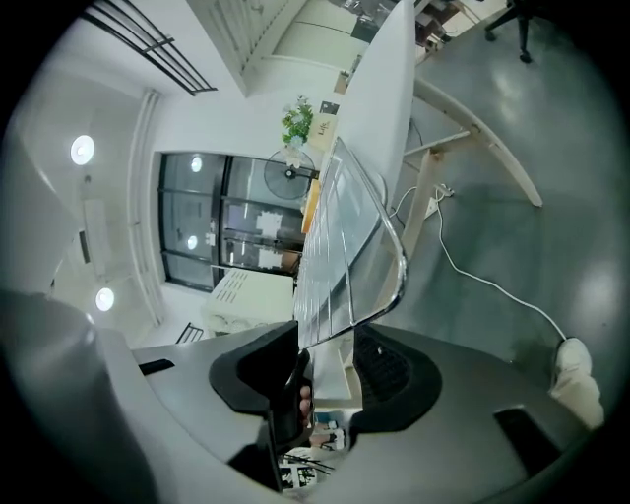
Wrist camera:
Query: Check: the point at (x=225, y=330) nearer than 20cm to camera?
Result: No.
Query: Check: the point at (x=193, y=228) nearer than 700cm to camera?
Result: Yes.
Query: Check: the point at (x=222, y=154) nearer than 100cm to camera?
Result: No.
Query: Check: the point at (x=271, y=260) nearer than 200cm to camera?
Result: No.
